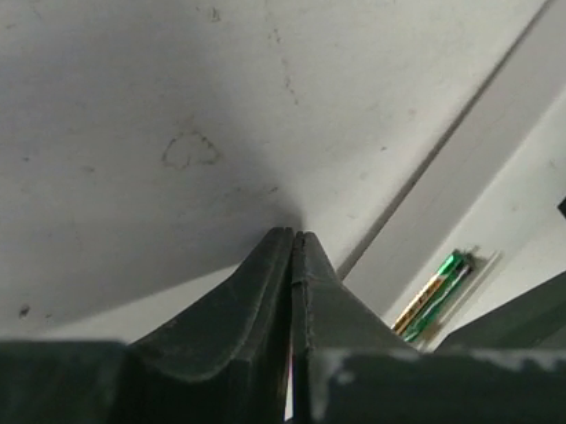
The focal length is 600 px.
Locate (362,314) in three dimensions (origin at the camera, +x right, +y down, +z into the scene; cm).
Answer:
(1.2, 1.6, 9.2)

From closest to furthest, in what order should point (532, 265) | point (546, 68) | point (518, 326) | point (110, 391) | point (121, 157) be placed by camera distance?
point (110, 391), point (121, 157), point (546, 68), point (532, 265), point (518, 326)

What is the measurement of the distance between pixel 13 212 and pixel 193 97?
38mm

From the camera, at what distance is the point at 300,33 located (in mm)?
111

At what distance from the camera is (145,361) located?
0.136ft

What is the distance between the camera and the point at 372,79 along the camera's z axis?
12.8 cm

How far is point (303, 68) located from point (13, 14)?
53mm

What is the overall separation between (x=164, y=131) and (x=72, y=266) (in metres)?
0.036

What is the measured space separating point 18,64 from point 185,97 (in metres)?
0.029

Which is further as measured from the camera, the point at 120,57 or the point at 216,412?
the point at 120,57

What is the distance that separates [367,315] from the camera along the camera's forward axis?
9.2 cm

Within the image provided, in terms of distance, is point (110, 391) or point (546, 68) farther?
point (546, 68)

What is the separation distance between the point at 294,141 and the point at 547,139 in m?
0.064

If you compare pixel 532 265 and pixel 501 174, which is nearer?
pixel 501 174

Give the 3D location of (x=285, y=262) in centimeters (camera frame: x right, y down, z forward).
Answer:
(0.1, 1.0, 12.8)

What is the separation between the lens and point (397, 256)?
159 millimetres

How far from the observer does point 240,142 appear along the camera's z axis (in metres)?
0.122

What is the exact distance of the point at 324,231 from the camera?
0.518ft

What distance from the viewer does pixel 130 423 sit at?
41 millimetres

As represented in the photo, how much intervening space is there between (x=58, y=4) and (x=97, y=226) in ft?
0.154

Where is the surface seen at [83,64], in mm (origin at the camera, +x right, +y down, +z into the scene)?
(-32, -24, 95)

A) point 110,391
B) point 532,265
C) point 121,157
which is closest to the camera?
point 110,391

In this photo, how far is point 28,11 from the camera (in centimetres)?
8.6
